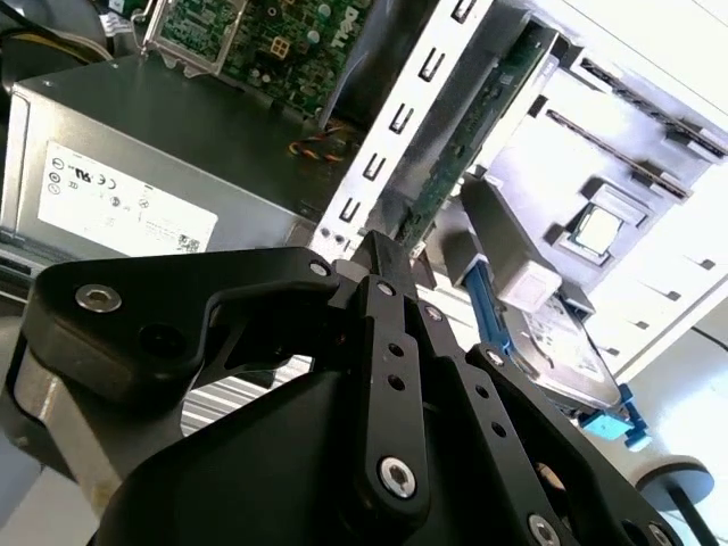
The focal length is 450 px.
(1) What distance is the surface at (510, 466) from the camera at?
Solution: Approximately 7.3 cm.
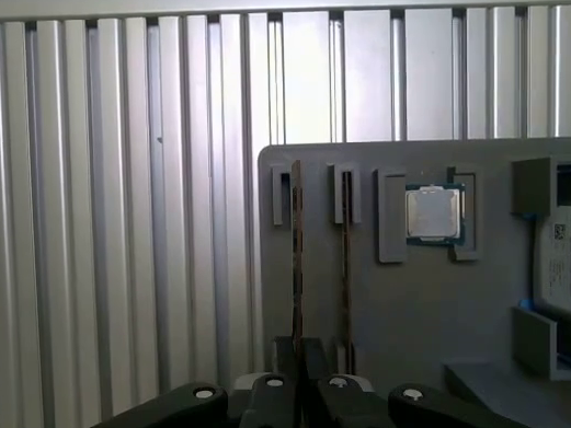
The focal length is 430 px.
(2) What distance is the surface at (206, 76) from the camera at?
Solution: Approximately 27.5 cm.
